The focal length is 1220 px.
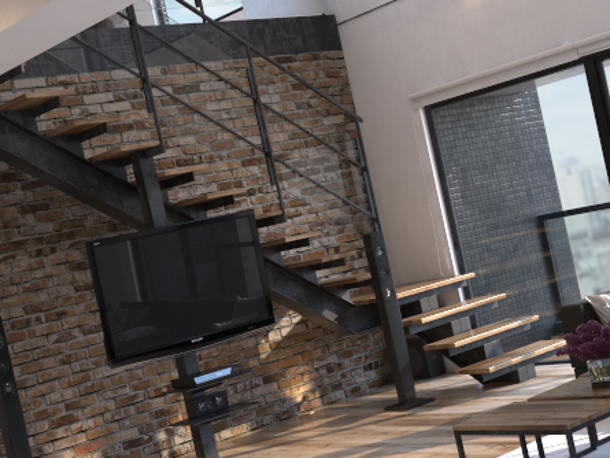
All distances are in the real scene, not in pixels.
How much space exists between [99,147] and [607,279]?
139 inches

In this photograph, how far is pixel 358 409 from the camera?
8570 millimetres

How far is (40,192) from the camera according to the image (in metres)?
7.93

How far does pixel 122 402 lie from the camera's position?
26.5 feet

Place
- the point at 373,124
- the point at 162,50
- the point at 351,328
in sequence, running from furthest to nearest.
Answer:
the point at 373,124, the point at 351,328, the point at 162,50

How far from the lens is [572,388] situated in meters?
5.43

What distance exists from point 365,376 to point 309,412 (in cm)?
64

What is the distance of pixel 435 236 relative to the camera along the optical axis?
9251mm

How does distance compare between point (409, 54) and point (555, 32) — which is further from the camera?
point (409, 54)

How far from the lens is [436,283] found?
8.75 metres

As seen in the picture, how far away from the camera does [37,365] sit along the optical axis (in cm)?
775

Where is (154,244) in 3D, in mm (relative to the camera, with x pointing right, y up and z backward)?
(-891, -94, -7273)

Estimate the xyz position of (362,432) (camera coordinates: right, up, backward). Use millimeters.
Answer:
(362, -1275, -7596)

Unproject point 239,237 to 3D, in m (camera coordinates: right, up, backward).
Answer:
(-0.41, -0.06, -7.66)

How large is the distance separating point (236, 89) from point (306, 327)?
213cm

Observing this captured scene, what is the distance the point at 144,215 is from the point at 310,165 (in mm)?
1208

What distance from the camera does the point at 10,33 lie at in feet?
14.5

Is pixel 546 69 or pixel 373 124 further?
pixel 373 124

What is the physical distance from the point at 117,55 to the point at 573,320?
10.1ft

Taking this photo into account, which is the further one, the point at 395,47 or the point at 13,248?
the point at 395,47

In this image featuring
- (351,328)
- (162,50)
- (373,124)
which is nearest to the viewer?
(162,50)

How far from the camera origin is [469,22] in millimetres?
8633

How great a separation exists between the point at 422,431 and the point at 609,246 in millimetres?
1960
